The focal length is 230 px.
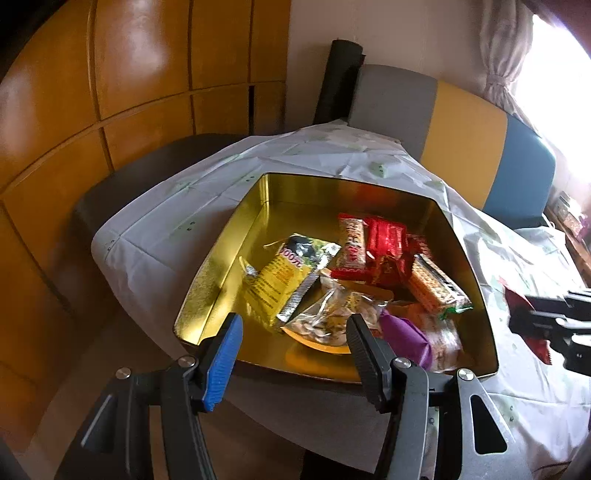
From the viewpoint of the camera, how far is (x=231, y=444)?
499mm

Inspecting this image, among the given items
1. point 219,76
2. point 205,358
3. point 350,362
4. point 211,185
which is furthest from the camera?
point 219,76

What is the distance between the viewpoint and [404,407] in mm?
51

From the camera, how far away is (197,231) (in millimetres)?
303

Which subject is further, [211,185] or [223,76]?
[223,76]

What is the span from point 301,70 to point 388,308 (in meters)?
1.482

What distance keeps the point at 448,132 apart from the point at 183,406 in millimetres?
1138

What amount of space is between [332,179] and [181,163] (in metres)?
0.407

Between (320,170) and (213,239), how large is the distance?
27.4 centimetres

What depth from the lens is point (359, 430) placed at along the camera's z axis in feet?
0.463

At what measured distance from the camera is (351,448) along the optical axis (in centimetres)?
13.1

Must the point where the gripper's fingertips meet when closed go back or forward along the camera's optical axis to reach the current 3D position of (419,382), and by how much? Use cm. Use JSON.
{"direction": "back", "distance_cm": 7.1}

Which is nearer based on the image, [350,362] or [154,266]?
[350,362]

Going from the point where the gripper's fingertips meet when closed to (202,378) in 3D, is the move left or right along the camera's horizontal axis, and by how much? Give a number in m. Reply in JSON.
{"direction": "left", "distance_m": 0.031}

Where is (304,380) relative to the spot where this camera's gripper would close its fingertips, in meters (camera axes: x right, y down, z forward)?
(0.008, 0.049, 0.009)

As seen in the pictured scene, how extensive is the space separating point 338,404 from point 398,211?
0.964 ft

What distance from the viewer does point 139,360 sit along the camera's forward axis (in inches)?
24.39

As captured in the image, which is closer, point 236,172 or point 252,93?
point 236,172

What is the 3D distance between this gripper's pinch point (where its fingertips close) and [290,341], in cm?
8.1

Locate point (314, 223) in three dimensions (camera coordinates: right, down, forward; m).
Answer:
(0.031, -0.050, 0.324)

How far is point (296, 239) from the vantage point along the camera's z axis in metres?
0.235

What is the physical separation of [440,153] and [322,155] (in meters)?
0.684

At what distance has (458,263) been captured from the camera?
0.225 m

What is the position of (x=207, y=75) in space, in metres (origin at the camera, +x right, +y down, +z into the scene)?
(-0.350, -0.749, 0.655)

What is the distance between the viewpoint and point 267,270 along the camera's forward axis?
0.211 m

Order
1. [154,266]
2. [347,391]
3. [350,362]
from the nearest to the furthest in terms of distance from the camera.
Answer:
[347,391]
[350,362]
[154,266]

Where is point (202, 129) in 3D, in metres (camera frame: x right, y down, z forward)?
(-0.383, -0.545, 0.798)
